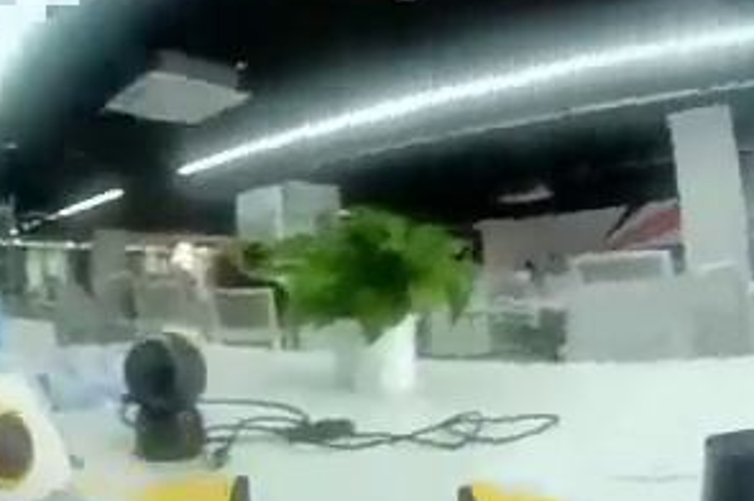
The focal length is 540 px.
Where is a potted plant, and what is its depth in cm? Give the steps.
Pixel: (369, 272)
Edges: (318, 326), (435, 228)
Apparent span = sqrt((435 - 318)^2 + (326 - 228)^2) = 153 px
Physical span ≈ 25.4 cm
Distance = focal length * physical span / apparent span = 540 * 25.4 / 153 = 89.6 cm
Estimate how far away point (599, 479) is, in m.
0.416
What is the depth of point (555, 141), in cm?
488.3
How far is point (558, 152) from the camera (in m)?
4.878
